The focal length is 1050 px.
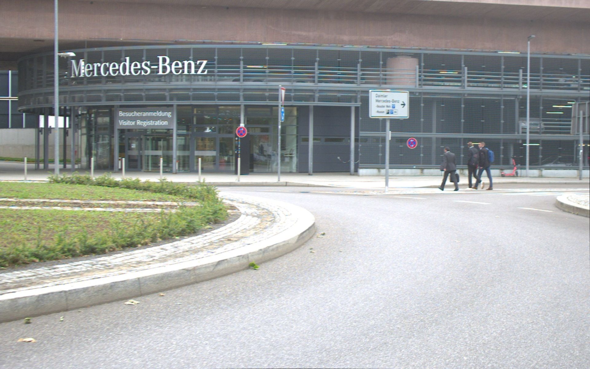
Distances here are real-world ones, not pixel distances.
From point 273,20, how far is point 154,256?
173 ft

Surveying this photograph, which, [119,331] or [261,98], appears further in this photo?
[261,98]

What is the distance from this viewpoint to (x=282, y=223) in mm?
17532

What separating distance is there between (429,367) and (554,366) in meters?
0.91

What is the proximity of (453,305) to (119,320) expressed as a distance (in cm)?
332

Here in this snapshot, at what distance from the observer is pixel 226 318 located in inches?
358

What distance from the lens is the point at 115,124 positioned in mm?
66738

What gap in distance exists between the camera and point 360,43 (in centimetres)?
6482

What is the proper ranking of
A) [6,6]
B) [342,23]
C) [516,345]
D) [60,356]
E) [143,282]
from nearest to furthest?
[60,356], [516,345], [143,282], [6,6], [342,23]

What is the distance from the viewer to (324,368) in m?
7.28

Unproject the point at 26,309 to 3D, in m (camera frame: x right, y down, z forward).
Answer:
(-2.12, 1.02, 8.38)

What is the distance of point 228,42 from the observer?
63.3 metres

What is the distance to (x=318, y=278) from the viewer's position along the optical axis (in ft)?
38.8

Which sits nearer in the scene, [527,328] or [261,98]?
[527,328]

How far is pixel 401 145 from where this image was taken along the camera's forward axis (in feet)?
197

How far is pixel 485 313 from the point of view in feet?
32.3

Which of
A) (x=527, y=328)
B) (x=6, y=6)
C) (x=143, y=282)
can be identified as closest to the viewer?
(x=527, y=328)

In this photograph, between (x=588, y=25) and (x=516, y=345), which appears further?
(x=588, y=25)

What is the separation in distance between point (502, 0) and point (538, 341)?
56438 mm

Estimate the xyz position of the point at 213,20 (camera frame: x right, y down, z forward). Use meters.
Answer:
(-4.80, -9.53, 63.08)

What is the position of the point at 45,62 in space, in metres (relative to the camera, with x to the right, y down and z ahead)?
(-15.38, -7.31, 65.48)

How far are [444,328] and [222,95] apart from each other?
54.3 metres

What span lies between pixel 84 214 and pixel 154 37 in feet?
155
